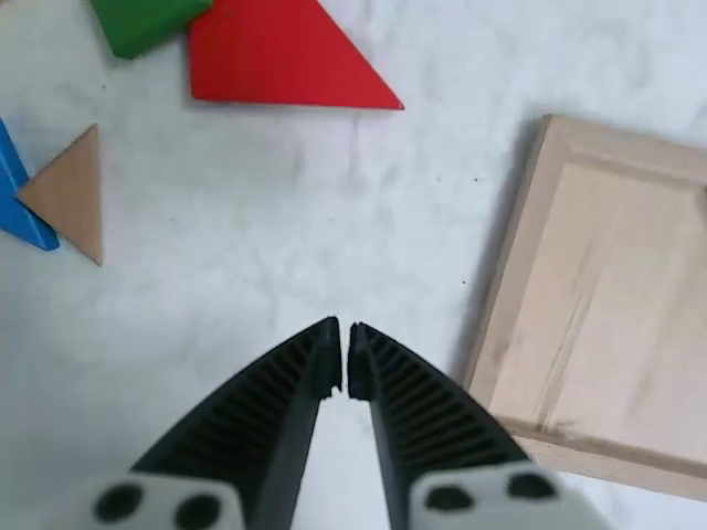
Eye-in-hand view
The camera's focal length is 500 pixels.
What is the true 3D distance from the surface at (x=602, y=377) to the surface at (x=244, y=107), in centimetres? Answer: 16.9 centimetres
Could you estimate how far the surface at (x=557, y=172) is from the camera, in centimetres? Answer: 17.4 centimetres
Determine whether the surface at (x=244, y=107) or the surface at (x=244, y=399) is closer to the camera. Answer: the surface at (x=244, y=399)
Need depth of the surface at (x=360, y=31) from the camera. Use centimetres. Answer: 17.3 centimetres
